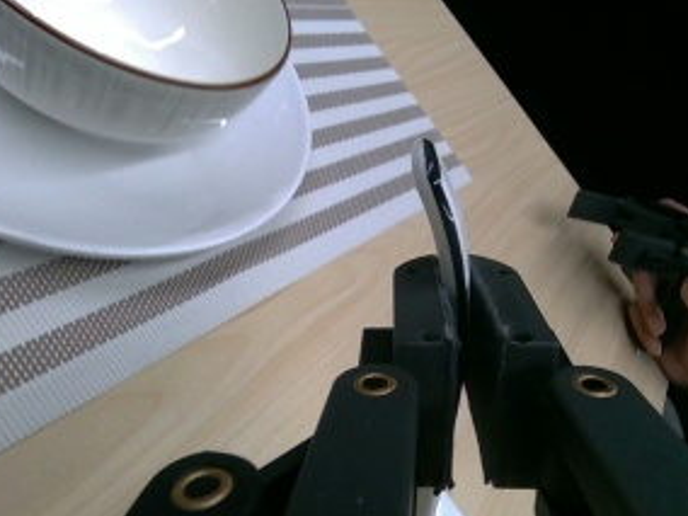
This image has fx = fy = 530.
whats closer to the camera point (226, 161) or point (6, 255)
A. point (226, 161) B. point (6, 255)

B.

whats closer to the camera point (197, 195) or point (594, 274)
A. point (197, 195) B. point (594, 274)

A.

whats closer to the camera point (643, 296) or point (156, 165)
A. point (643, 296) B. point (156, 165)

B.

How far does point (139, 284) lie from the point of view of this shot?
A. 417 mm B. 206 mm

B.

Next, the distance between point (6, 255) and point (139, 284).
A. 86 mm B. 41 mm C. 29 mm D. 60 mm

B.

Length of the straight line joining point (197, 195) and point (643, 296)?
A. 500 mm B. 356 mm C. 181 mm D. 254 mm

B.

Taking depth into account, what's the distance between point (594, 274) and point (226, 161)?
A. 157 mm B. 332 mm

B.

